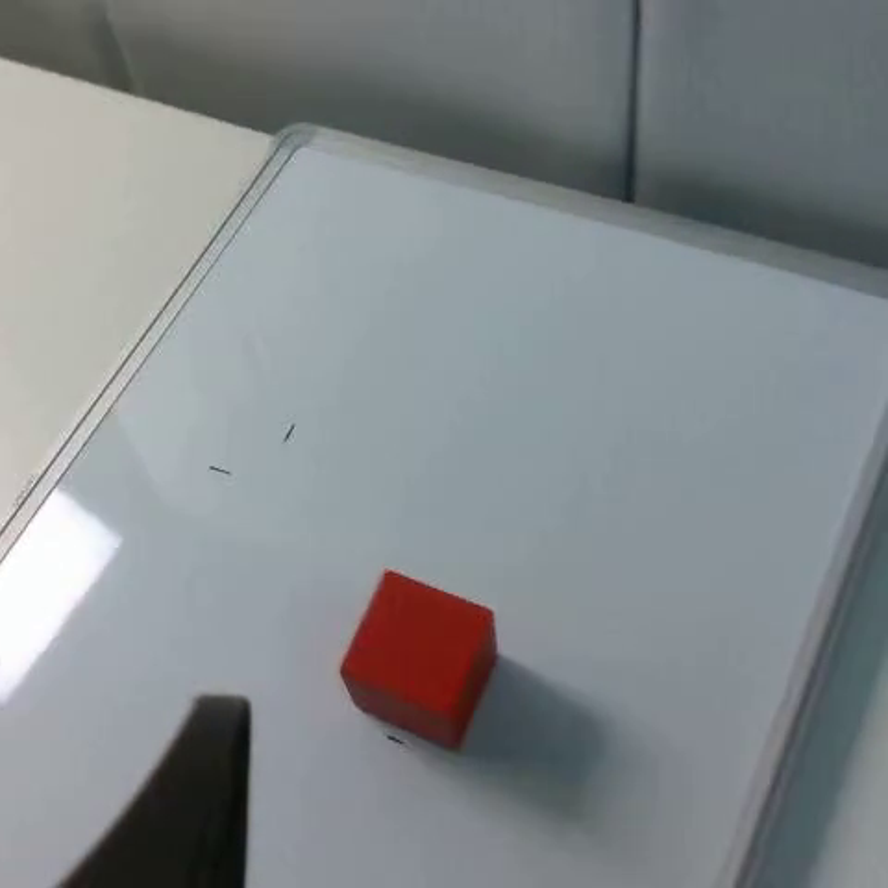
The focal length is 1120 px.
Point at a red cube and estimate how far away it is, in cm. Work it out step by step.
Location: (420, 655)
Endpoints: (393, 723), (447, 594)
Size in the image = sqrt((447 - 393)^2 + (723 - 594)^2) = 140 px
Actual size ≈ 6.1 cm
Distance = focal length * actual size / size in the image = 1120 * 6.1 / 140 = 48.8 cm
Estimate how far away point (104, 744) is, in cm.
52.0
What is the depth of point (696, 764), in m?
0.461
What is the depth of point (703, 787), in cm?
45.6
